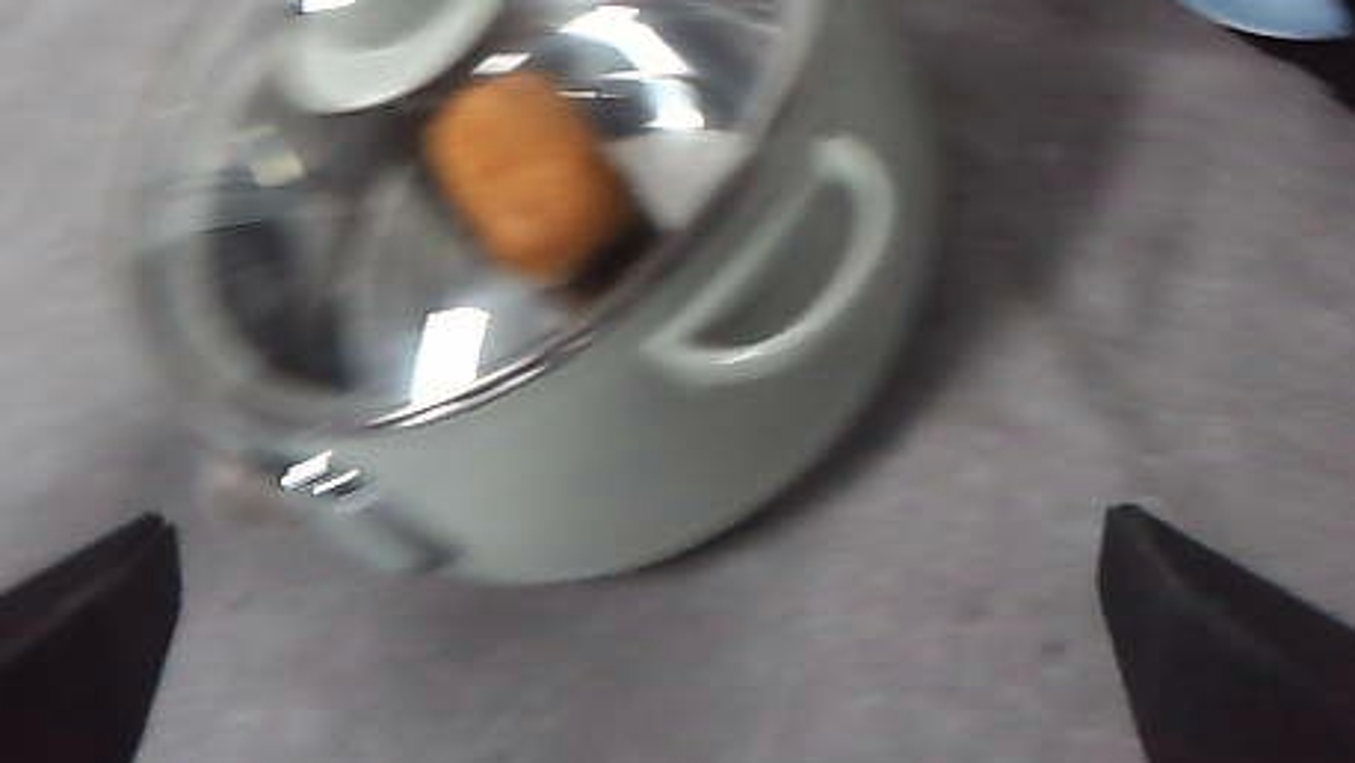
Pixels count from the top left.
1. Can I get the width of the orange-brown potato located at (528, 175) in centimeters? Number only.
5.1
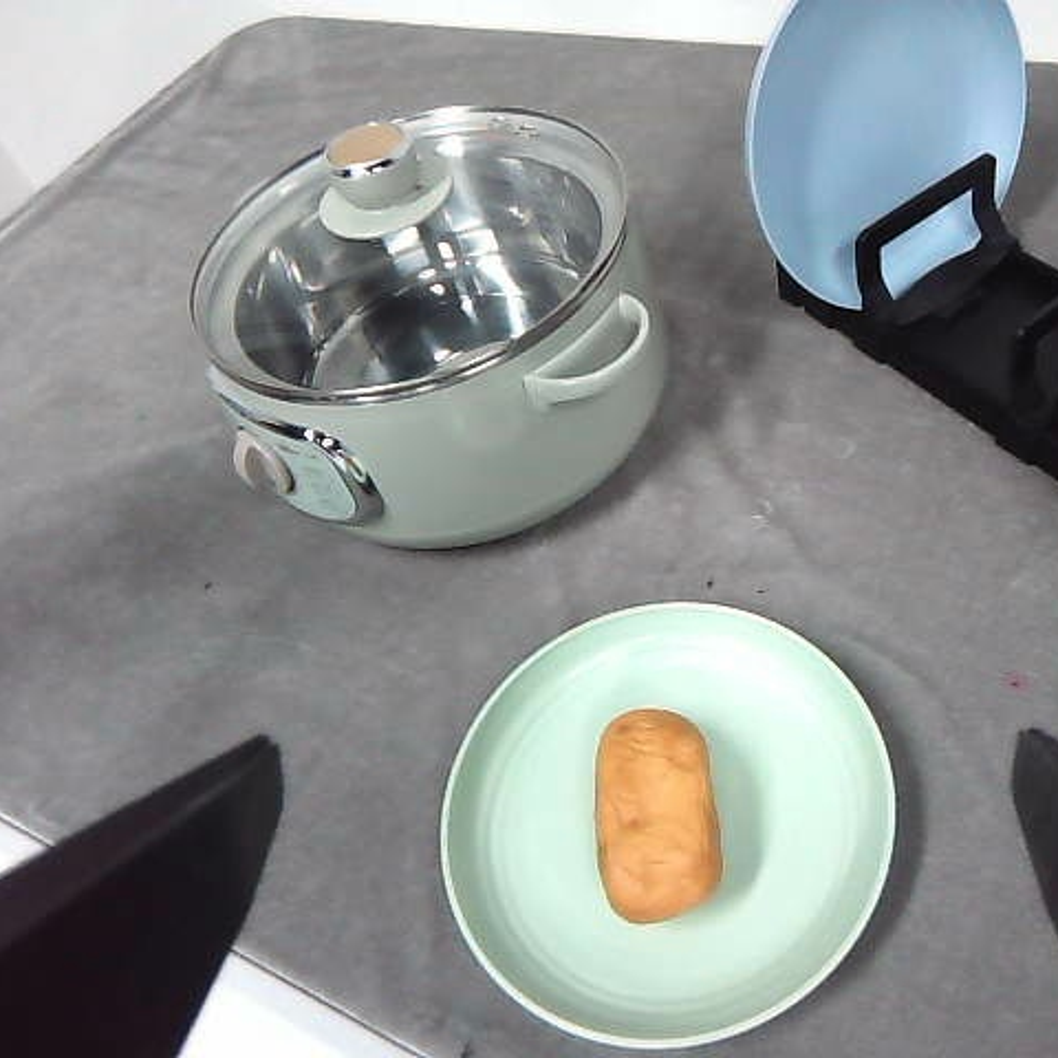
2. Can I get the width of the potato located at (655, 805) in centimeters? Number only.
4.9
